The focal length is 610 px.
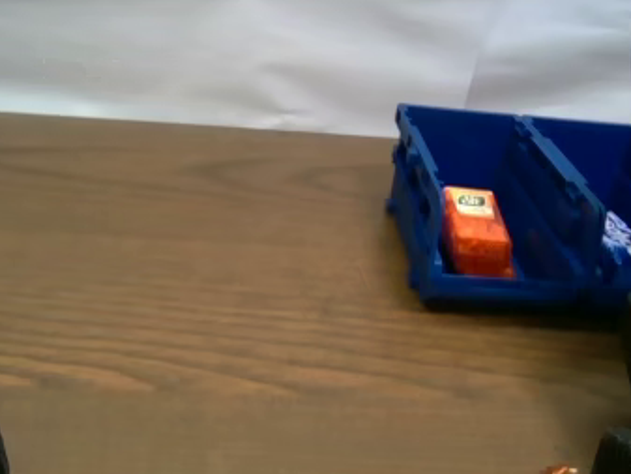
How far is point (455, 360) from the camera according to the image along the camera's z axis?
0.363m

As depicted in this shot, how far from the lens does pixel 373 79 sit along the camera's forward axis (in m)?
0.598

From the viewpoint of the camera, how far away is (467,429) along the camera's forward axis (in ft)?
1.045

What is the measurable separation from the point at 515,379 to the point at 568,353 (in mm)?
48

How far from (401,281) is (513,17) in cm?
29.8

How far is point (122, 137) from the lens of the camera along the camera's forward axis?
572 mm

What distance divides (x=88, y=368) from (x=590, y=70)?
0.530 meters

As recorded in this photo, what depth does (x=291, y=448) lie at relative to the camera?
296mm

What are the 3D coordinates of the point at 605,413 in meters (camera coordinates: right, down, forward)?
(0.159, 0.097, 0.340)

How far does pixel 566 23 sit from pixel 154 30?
1.260ft

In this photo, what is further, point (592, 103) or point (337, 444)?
point (592, 103)

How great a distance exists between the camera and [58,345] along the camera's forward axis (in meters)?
0.334

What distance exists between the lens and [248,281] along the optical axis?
0.405 meters

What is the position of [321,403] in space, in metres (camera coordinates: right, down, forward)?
(0.003, 0.088, 0.322)

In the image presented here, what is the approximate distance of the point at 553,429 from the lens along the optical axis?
1.068ft

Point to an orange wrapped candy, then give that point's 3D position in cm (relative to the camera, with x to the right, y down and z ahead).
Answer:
(476, 227), at (10.5, -0.6, 40.4)

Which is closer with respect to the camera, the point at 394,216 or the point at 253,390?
the point at 253,390

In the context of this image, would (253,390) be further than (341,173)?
No
